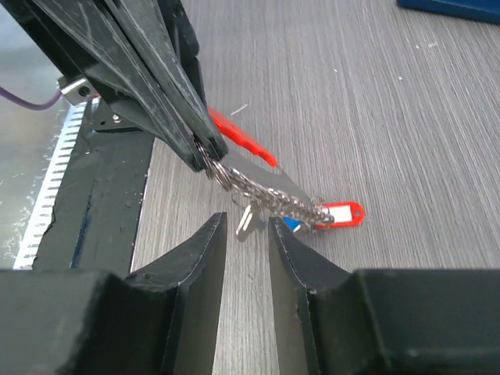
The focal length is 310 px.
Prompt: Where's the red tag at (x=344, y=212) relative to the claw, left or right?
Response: That's right.

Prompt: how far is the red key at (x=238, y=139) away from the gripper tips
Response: It's 6.7 cm.

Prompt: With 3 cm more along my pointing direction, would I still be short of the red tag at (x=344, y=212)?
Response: Yes.

